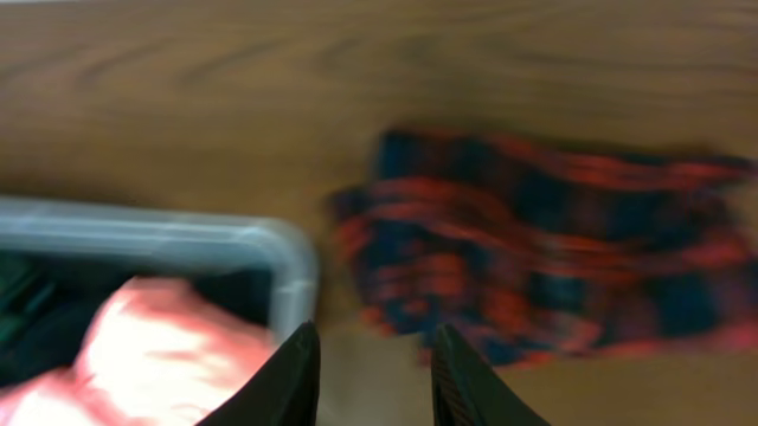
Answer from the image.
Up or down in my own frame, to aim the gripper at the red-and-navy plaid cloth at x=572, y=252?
Down.

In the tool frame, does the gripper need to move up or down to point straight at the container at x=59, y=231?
Down.

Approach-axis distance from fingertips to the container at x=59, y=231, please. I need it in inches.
5.0 inches.

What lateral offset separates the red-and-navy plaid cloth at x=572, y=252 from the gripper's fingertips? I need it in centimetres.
15.3 centimetres right.

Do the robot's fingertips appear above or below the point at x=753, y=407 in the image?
Above.

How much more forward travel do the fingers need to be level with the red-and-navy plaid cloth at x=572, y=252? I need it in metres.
0.188 metres.

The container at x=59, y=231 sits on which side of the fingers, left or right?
Left.

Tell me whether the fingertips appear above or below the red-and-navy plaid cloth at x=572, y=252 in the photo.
Below.

